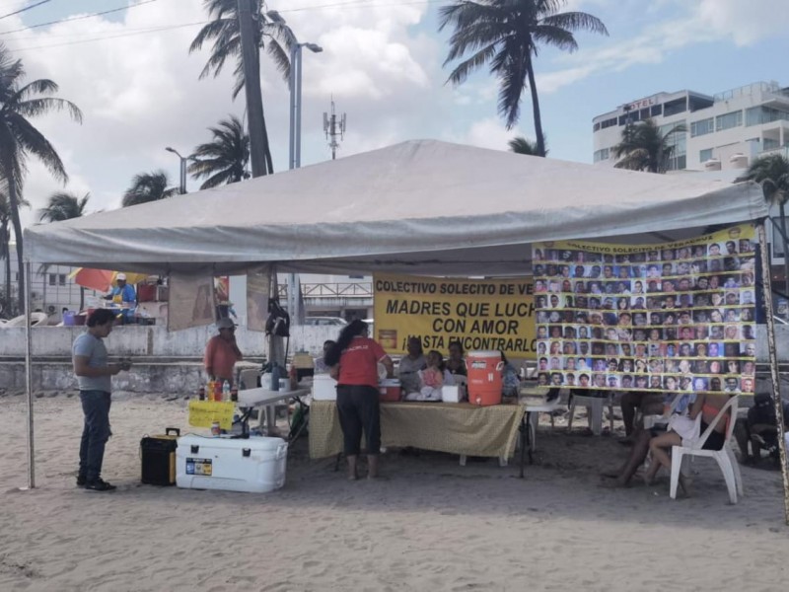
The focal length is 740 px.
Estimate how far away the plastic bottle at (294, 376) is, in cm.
821.1
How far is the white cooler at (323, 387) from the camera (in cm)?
707.8
